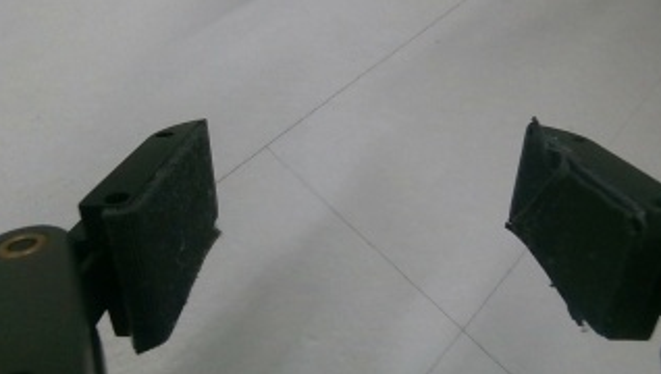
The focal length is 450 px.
<question>From this vantage point, how far off is the point at [493, 30]?</question>
<answer>8.2 in</answer>
<question>From this vantage point, how far off is the point at [190, 185]?</question>
<answer>3.4 in</answer>
<question>From this vantage point, how far off is the point at [464, 266]?</question>
<answer>5.9 in</answer>
